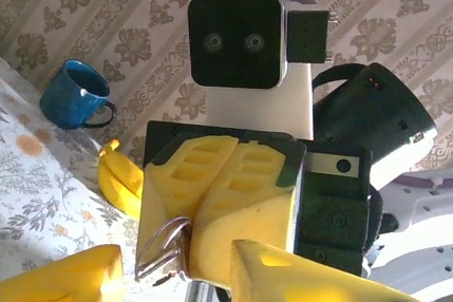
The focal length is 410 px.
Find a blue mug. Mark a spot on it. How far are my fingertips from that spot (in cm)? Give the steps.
Where the fingertips would meet: at (177, 262), depth ≈ 9.4 cm
Blue mug: at (77, 90), depth ≈ 63.1 cm
Forward = object depth - fingertip depth = 63.1 - 9.4 = 53.7 cm
Right of the fingertips ≈ -14.3 cm
Down from the fingertips ≈ -6.7 cm
Distance = √(forward² + right² + down²) = √(53.7² + (-14.3)² + (-6.7)²) = 56.0 cm
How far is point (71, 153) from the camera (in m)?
0.641
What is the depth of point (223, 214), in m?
0.113
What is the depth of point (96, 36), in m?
0.723
